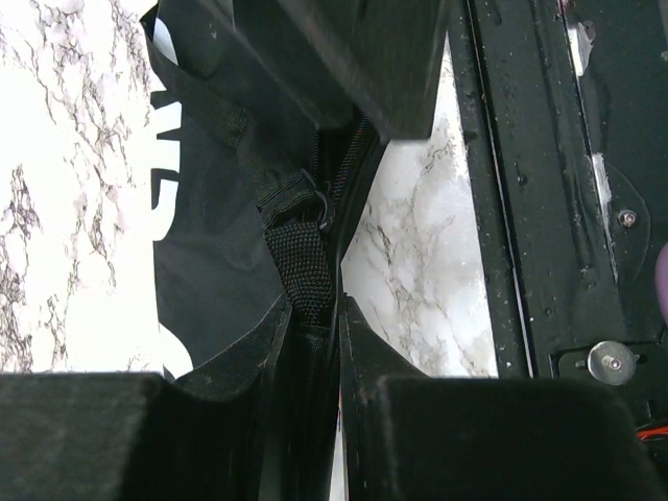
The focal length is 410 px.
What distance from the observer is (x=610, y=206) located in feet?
0.931

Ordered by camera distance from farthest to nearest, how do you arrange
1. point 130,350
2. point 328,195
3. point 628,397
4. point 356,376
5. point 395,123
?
1. point 130,350
2. point 628,397
3. point 328,195
4. point 395,123
5. point 356,376

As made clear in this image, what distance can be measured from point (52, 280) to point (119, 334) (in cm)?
7.8

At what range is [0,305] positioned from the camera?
0.351 metres

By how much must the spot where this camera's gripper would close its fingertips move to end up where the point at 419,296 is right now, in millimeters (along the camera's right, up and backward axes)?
(67, -12, -153)

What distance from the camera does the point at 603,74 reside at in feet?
0.950

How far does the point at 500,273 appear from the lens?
298 millimetres

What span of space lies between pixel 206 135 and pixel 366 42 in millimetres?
122

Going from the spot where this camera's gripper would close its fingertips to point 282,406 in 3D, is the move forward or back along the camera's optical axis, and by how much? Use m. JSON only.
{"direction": "back", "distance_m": 0.055}

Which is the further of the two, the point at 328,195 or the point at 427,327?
the point at 427,327

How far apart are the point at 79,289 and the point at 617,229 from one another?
16.50 inches

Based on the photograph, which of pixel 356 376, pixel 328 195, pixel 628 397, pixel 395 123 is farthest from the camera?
pixel 628 397

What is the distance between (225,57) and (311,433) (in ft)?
0.589

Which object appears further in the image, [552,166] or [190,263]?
[552,166]

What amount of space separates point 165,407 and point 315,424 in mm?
85

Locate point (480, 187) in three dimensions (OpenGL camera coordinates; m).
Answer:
(0.107, 0.051, -0.305)

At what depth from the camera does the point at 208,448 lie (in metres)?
0.051

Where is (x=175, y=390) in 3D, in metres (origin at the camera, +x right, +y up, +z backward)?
(-0.016, -0.013, -0.040)

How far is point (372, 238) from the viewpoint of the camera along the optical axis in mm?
309

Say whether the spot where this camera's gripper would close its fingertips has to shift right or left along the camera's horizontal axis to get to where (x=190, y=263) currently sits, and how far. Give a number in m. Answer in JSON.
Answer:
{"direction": "left", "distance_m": 0.063}

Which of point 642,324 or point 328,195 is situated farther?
point 642,324

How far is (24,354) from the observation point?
1.132 ft

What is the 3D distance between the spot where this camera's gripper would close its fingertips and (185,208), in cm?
9.3

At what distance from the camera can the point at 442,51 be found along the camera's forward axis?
107 mm

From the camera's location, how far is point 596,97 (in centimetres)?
29.0

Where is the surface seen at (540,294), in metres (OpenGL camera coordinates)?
(0.146, -0.028, -0.293)

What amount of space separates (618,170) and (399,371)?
28.7 centimetres
